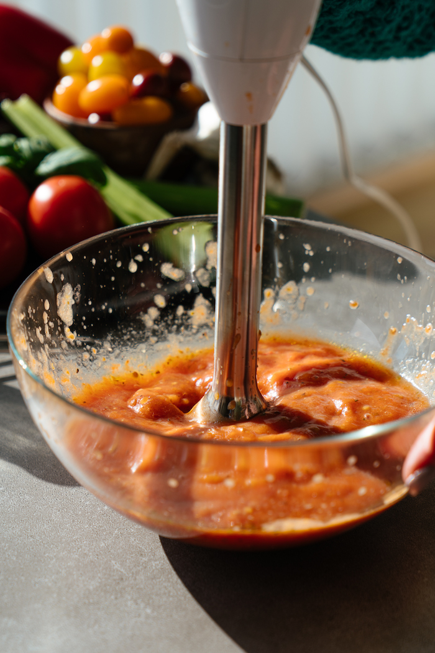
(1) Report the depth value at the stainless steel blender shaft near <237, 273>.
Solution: 21.1 in
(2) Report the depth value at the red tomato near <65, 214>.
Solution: 29.3 in
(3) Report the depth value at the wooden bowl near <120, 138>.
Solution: 33.2 in
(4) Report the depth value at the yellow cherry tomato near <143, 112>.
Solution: 33.4 in
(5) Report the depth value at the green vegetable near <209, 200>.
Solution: 32.3 in
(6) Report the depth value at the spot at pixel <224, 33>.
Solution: 18.7 in
